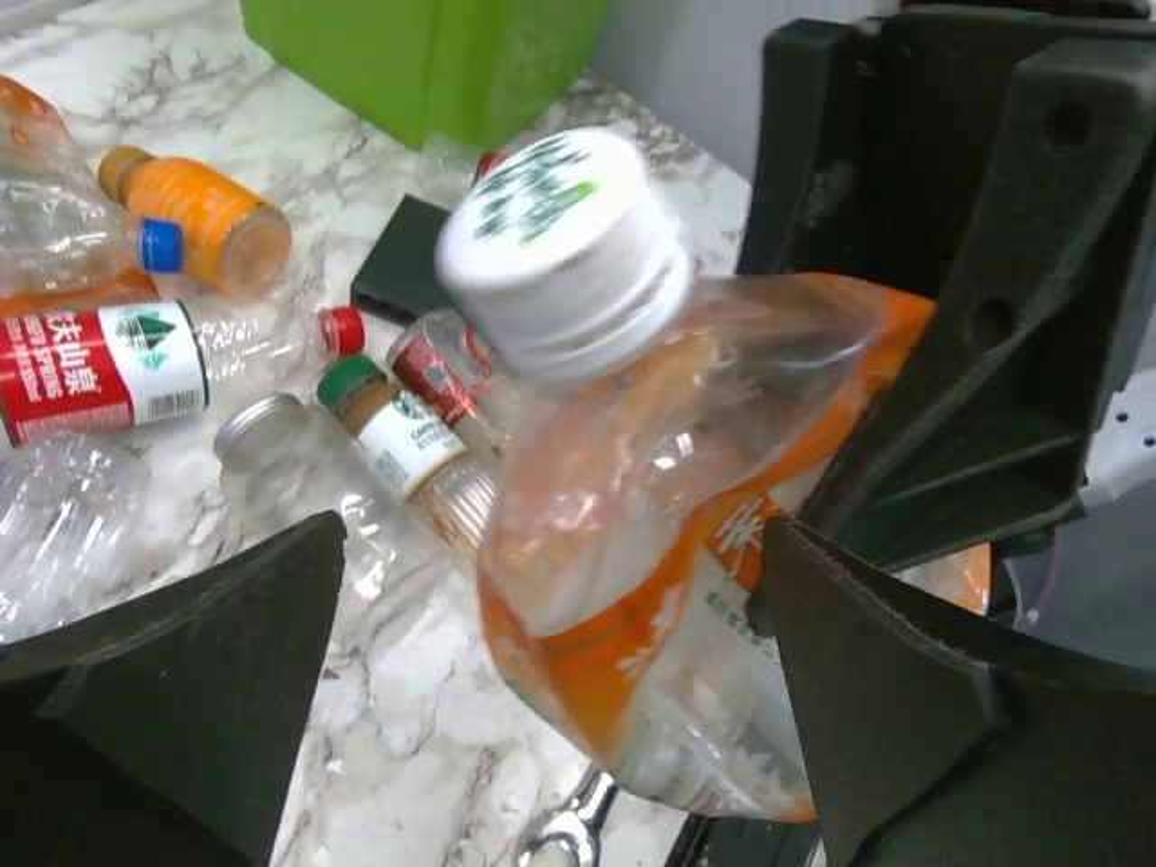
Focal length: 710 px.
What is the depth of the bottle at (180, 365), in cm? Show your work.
Physical size ≈ 5.9 cm
Opposite edges: (170, 303), (188, 412)
Size in pixels = √((188 − 170)² + (412 − 303)²) = 110 px
Depth = focal length × physical size ÷ size in pixels = 710 × 5.9 ÷ 110 = 38.1 cm
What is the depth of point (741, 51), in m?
0.665
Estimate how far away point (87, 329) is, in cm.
35.3
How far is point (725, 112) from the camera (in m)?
0.712
